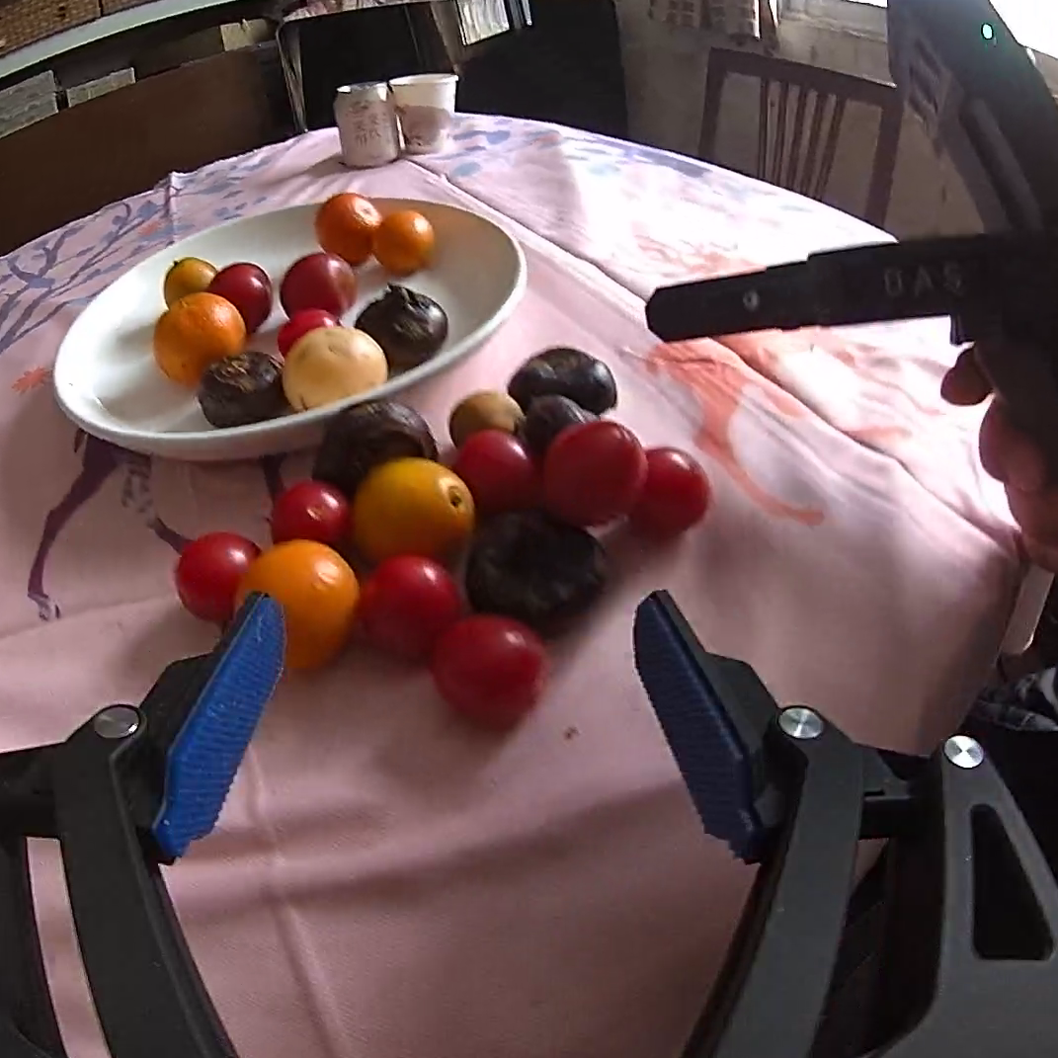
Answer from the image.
The arm sets a ruler down so it separates the red tomato located at <595, 464> from the paper cup. Which side of the ruler is the paper cup on in the image, left or right?
=> left
Sweeping your eyes across this photo in one direction, from which side, right or left, should you start so that the red tomato located at <595, 464> is seen before the paper cup?
=> right
Scanning the photo from its right edge to its left, does the centre come after or before the white plate located at <112, 389>?
=> before
If an editor dragged the two together until they overlapped, respecting occlusion by depth, which of the paper cup or the red tomato located at <595, 464> would get covered?
=> the paper cup
If each object's y is its pixel distance from the top edge of the image, which is nearer zero, the paper cup or the red tomato located at <595, 464>?
=> the paper cup
